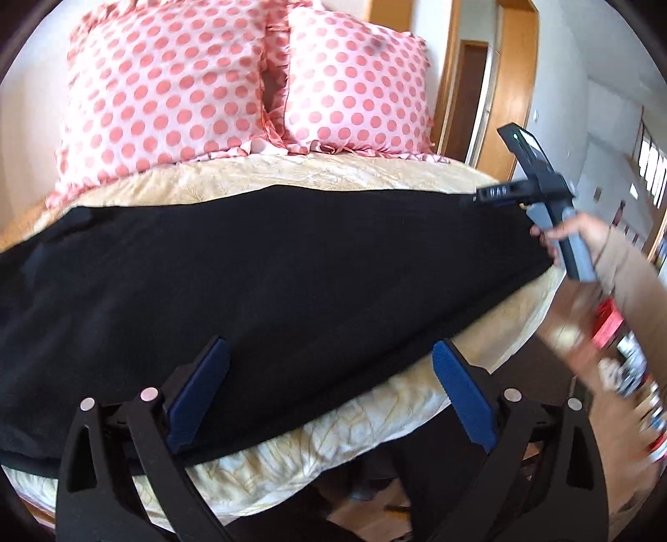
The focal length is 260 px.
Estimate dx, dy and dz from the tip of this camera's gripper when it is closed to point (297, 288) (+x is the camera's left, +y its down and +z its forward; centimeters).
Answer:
(2.0, -2.6, 1.6)

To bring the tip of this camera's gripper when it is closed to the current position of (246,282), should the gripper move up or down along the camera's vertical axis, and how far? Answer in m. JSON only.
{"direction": "up", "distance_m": 0.029}

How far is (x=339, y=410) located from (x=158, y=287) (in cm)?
12.6

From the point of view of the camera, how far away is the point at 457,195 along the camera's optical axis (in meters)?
0.31

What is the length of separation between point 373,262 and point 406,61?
0.58 meters

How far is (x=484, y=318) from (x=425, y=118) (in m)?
0.59

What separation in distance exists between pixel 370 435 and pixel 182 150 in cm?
46.9

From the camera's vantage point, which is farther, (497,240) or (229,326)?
(497,240)

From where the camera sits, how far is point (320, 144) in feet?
1.54

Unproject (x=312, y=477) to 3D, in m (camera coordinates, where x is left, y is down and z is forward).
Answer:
(0.008, 0.087, 0.084)

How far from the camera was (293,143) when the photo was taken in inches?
18.40

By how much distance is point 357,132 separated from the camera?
0.48m

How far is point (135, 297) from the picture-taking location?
12.2 cm

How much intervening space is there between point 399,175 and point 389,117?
0.19 metres

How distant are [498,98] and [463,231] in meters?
1.73

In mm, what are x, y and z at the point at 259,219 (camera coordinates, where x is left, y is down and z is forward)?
(57, -41, 190)

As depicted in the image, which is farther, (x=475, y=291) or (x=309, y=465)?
(x=475, y=291)

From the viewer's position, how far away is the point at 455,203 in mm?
272

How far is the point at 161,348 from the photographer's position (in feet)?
0.33

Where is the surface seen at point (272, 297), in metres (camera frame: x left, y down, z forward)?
(0.034, 0.014, 0.139)

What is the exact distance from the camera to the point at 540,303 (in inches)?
6.92

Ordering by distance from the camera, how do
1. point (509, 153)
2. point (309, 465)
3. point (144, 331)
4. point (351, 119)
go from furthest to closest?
point (509, 153), point (351, 119), point (144, 331), point (309, 465)

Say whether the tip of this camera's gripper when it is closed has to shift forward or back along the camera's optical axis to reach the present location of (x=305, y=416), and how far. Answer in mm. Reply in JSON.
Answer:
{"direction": "back", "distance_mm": 40}

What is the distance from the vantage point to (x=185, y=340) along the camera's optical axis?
109 millimetres

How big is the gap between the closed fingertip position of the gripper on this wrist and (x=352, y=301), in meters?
0.03

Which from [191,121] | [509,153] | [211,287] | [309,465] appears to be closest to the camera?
[309,465]

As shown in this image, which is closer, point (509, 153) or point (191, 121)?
point (191, 121)
